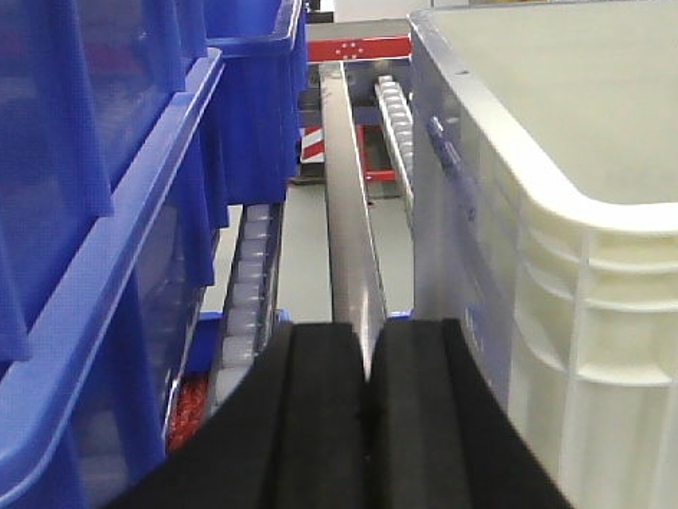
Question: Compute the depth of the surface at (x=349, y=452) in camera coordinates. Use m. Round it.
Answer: 0.09 m

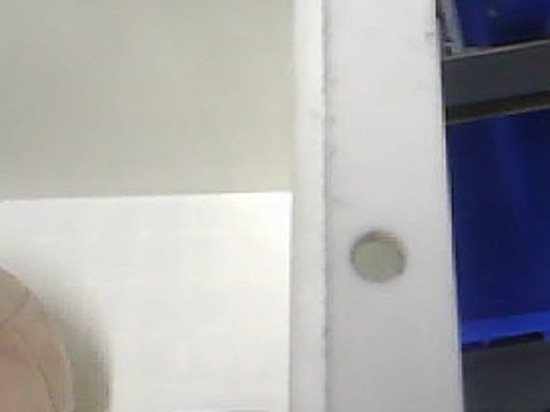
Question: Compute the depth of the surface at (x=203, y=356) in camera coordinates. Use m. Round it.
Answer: 0.34 m

